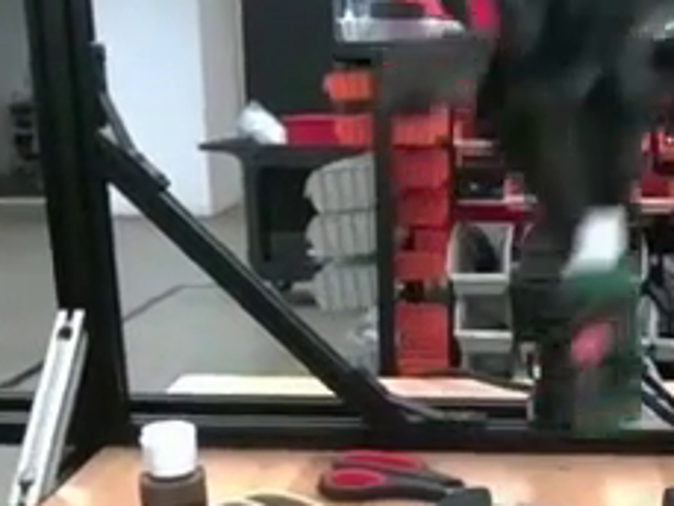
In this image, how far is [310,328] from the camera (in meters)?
0.723

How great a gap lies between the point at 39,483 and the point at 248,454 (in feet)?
0.470

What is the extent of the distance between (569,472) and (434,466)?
0.324 feet

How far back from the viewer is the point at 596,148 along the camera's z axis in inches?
17.82

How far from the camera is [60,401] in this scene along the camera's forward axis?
69.7cm

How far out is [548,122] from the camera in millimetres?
449

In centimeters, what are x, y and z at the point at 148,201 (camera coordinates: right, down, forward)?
(-13.0, -3.4, 70.9)

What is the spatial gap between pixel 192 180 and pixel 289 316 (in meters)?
4.361

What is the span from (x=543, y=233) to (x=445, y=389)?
1.138 feet

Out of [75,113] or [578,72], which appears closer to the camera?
[578,72]

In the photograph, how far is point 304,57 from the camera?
4594mm

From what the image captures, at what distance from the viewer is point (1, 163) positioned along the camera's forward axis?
209.72 inches

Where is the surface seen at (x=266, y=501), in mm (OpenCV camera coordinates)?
(-45, 164, 624)

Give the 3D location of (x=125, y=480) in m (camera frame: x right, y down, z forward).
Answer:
(-0.146, 0.161, 0.680)

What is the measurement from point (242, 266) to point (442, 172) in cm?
186.8

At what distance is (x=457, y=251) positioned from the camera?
101.43 inches

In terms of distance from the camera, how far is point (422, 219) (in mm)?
2613

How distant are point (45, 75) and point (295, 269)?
2.840 m

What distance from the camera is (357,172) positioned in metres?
2.706
